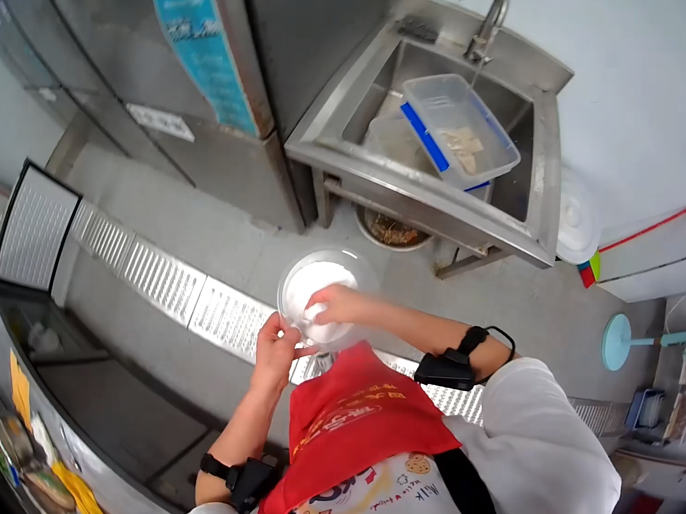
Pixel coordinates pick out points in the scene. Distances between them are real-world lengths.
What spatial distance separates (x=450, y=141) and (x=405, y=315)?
606 millimetres

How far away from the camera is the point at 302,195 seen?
917 mm

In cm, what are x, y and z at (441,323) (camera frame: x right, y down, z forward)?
(12.9, 8.8, 34.7)

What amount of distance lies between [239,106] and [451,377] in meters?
0.529

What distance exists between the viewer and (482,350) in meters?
0.318

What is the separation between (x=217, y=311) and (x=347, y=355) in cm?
81.3

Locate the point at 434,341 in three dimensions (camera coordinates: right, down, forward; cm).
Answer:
(12.0, 11.4, 35.0)

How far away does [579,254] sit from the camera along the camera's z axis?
3.361 feet

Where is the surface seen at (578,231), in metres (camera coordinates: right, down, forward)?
(1.113, -0.102, 0.990)

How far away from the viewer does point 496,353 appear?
31.0 cm

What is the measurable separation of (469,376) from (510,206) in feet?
2.634

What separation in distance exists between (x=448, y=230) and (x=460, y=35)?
76.8cm

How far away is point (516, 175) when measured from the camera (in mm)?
829

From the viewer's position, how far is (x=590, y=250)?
1.010 metres

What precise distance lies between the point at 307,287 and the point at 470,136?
2.302 feet

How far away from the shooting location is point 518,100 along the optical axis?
0.805 metres

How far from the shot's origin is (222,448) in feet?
0.918

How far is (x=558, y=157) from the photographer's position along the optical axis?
0.639 m
